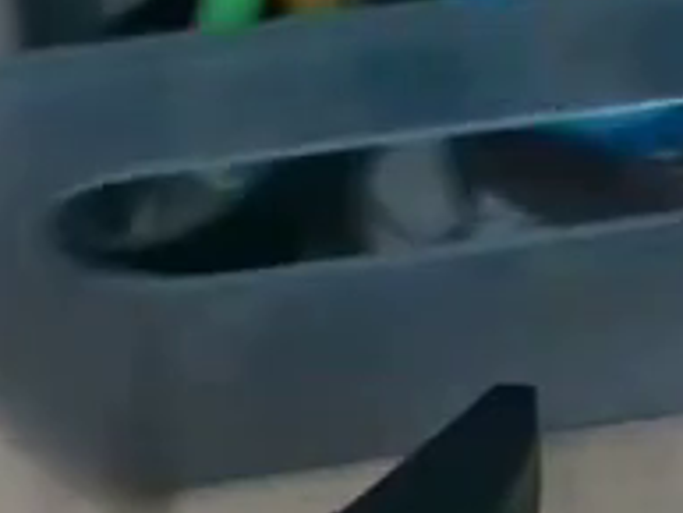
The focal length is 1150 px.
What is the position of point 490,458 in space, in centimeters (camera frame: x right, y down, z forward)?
(1.2, 1.5, 8.6)

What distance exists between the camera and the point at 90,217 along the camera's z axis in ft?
0.32

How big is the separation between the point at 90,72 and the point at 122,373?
4.7 cm

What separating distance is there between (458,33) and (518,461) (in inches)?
1.32

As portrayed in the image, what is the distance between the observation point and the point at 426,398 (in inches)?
4.98

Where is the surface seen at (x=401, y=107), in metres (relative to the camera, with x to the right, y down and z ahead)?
(0.004, -0.010, 0.079)

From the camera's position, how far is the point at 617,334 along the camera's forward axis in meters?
0.12

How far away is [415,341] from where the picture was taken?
0.374 ft

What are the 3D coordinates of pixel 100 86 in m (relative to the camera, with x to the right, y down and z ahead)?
(-0.015, -0.011, 0.076)

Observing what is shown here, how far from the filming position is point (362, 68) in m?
0.07

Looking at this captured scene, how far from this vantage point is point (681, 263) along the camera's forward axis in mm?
102

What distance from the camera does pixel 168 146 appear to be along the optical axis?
3.23 inches

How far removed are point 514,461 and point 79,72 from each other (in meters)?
0.04

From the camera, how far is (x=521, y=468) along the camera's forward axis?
0.09 meters

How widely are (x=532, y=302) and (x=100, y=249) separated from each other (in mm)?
39

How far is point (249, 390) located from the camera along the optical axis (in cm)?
12.1
